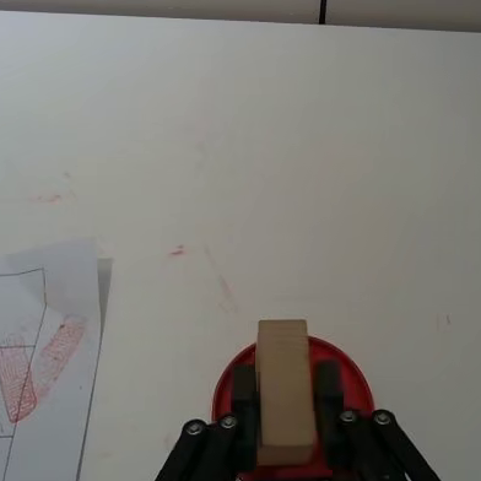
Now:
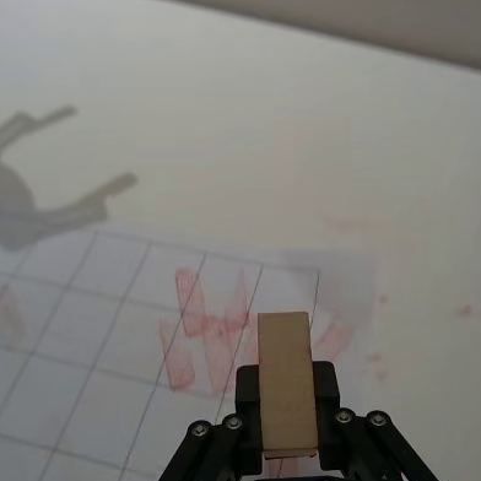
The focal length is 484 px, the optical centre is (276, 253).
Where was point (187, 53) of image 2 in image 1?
out of view
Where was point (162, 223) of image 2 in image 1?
out of view
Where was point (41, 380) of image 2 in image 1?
out of view
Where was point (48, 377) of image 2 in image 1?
out of view
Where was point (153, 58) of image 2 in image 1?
out of view
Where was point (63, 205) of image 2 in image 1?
out of view
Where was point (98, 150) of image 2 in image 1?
out of view
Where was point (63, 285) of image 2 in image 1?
out of view
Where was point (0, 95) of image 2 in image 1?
out of view
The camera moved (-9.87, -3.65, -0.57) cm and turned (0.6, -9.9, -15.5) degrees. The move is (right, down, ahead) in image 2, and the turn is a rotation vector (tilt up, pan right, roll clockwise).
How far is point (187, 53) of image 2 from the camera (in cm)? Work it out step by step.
In image 1: out of view, so can't triangulate
Depth by eye ≈ 36.6 cm
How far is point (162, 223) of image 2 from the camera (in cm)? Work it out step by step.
In image 1: out of view, so can't triangulate
Depth by eye ≈ 28.4 cm
